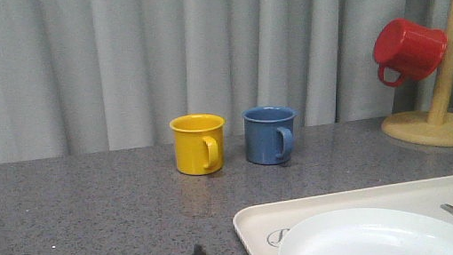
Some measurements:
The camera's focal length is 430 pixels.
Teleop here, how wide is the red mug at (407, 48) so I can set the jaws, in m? 0.095 m
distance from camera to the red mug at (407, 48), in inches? 24.1 in
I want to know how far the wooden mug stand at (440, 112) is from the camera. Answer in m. 0.693 m
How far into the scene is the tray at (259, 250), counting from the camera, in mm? 432 mm
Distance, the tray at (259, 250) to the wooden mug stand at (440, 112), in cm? 45.4 cm
